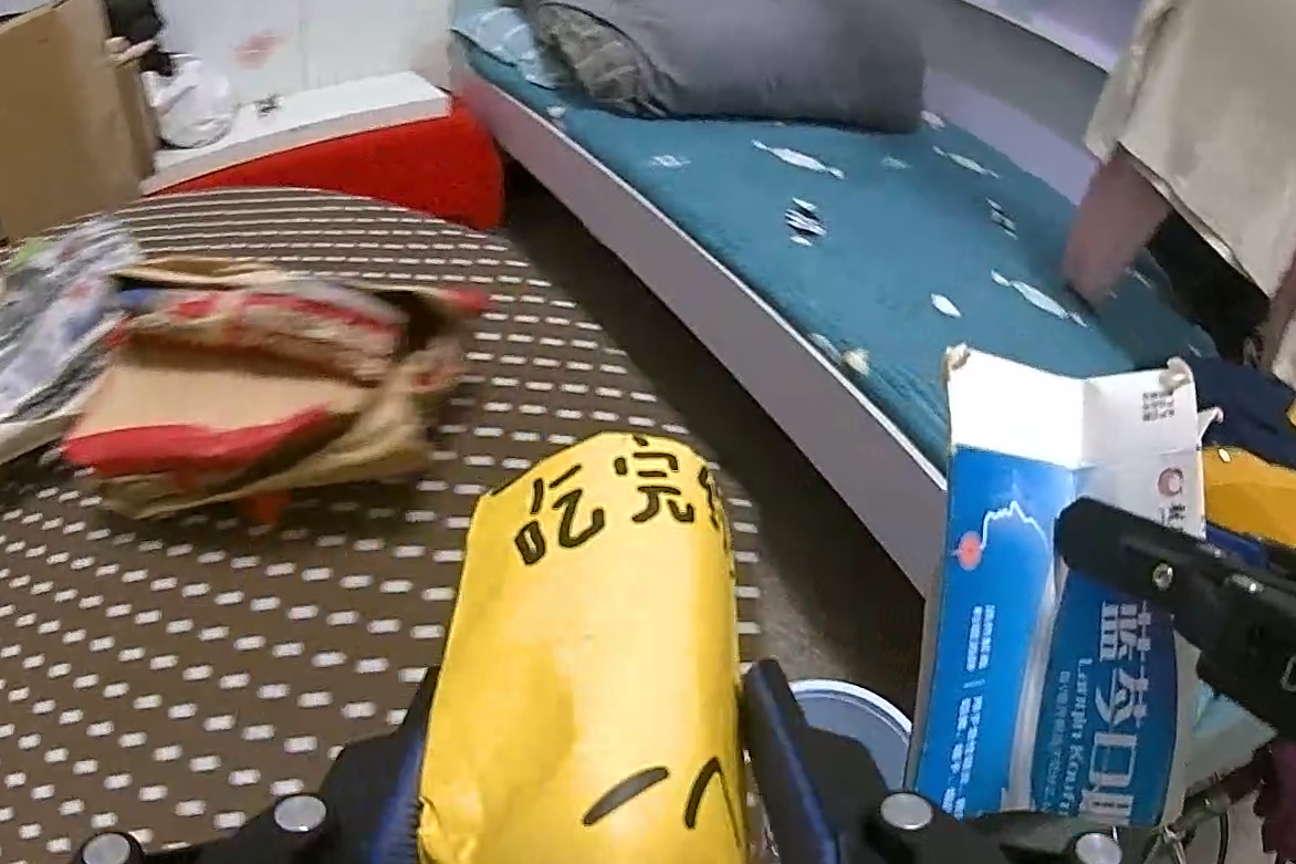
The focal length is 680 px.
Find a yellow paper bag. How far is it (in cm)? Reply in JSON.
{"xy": [594, 711], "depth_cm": 9.0}
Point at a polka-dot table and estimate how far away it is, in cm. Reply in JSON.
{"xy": [41, 634], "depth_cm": 14.7}
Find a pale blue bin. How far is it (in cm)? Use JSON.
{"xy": [854, 711], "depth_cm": 64.3}
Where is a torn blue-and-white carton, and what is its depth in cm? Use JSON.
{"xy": [1025, 612], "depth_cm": 14.0}
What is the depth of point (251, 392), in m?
0.153
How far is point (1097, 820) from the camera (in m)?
0.120
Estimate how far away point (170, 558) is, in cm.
16.9
